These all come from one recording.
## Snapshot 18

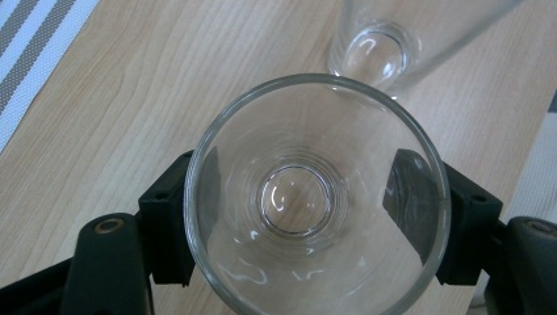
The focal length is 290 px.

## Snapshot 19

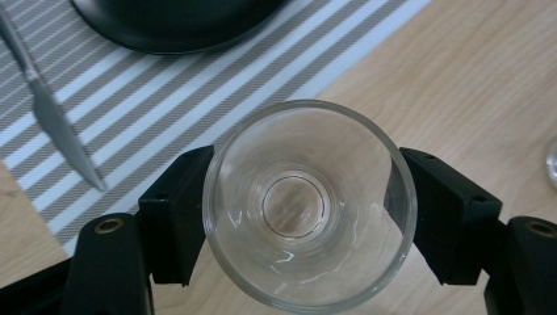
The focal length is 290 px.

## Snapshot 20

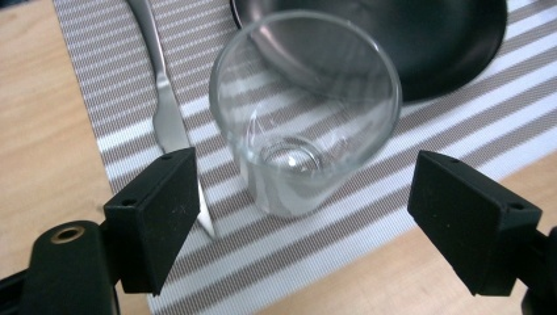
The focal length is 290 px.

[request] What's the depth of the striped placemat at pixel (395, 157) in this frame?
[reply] 0.201 meters
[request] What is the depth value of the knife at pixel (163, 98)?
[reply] 0.211 meters
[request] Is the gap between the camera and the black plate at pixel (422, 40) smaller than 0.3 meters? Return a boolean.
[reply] True
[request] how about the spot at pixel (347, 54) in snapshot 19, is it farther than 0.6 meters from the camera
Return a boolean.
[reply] False
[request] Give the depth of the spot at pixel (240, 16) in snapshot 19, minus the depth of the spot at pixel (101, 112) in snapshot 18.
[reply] 0.058 meters
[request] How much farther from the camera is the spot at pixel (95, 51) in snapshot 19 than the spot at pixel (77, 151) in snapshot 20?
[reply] 0.051 meters
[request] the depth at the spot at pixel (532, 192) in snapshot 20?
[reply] 0.195 meters
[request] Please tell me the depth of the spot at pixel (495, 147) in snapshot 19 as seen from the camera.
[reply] 0.227 meters
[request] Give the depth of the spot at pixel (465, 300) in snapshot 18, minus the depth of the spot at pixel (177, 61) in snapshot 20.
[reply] -0.056 meters
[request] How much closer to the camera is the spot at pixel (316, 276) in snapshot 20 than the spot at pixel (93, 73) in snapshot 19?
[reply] 0.070 meters
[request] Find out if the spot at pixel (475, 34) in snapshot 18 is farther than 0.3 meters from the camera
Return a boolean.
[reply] False
